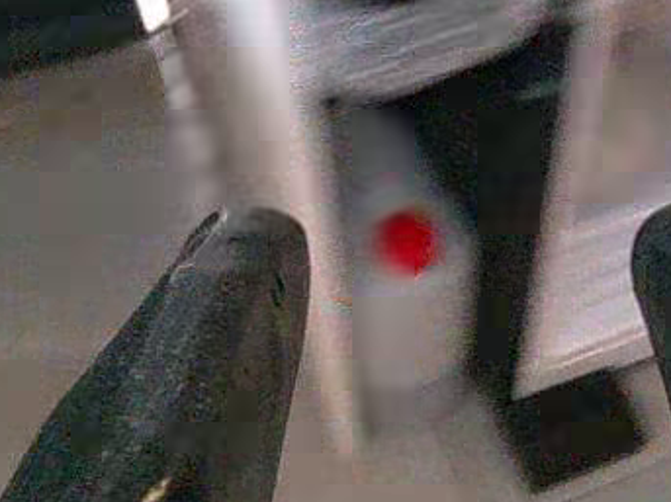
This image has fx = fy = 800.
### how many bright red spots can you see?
there's just one.

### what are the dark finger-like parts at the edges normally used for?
gripping and picking things up

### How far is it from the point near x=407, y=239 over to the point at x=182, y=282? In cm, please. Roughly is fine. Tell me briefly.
~48 cm

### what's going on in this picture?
it's a blurry close-up from a gripper camera, with dark fingers in front of some pale grey and whitish surfaces, dark gaps and a round red spot.

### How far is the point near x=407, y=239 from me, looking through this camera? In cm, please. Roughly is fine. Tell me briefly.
55 cm or so.

